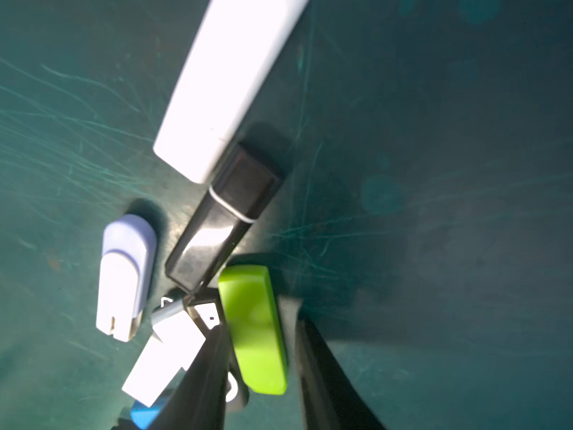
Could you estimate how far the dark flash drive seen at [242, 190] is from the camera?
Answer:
7.5 centimetres
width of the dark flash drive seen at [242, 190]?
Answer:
1.8 centimetres
